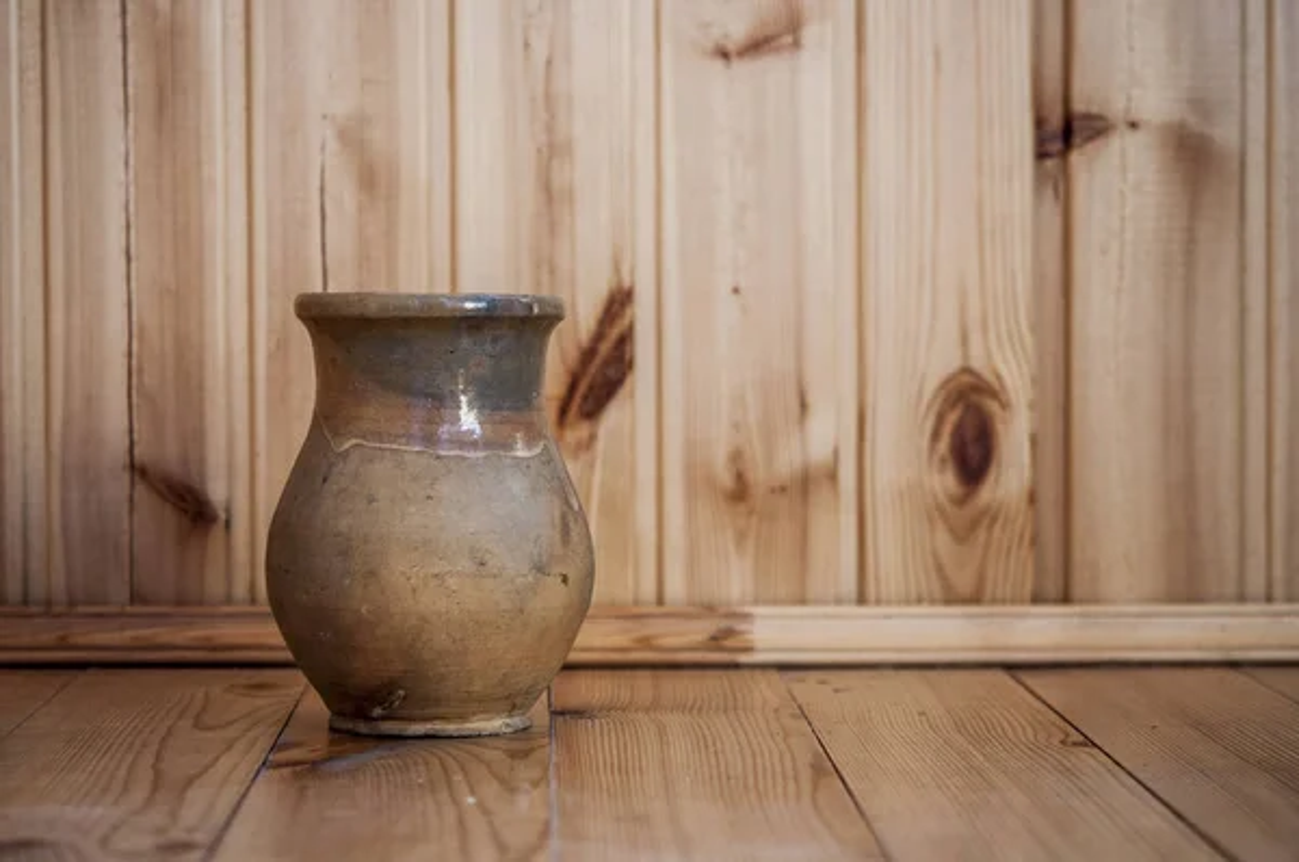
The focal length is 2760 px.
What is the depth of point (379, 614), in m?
1.36
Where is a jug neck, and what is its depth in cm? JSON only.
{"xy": [431, 369], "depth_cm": 137.8}
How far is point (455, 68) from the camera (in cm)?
160.9
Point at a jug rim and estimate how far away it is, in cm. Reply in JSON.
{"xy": [427, 306], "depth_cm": 136.1}
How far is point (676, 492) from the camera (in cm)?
162.7
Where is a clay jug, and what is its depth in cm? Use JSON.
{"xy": [427, 518], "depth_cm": 136.4}
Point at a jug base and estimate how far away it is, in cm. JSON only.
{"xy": [429, 726], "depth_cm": 139.6}
